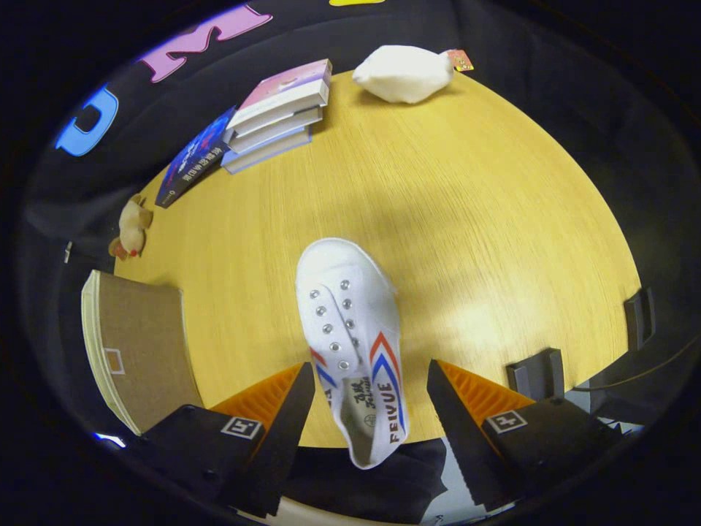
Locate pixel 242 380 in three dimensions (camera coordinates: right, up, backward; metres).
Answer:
(-0.147, -0.174, -0.256)

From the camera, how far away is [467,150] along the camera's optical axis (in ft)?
0.801

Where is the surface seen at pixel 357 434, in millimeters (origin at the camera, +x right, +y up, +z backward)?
(2, -156, -144)

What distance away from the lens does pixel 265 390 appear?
0.338 ft

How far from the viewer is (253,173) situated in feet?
1.152

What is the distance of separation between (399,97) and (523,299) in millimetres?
373

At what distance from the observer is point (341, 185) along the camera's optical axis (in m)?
0.286

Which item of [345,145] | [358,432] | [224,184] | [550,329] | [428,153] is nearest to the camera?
[358,432]

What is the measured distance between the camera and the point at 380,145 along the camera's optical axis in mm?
288

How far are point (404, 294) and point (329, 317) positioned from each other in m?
0.079

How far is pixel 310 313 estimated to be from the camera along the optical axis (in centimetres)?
20.3

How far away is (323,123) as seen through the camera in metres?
0.344

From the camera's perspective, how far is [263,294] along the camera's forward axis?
0.280m

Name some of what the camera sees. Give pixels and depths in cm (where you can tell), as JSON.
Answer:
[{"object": "white canvas shoe", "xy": [349, 322], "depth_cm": 19.0}, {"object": "small tan toy", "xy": [132, 227]}, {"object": "wooden table", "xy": [481, 219], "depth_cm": 21.8}, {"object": "brown fabric storage box", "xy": [134, 350]}, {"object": "dark book", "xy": [196, 157], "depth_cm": 34.3}, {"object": "tag", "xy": [461, 61]}]

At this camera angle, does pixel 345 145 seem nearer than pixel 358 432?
No

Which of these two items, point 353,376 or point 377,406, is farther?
point 353,376

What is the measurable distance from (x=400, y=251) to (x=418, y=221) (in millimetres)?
42

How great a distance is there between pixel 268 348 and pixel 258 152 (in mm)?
339
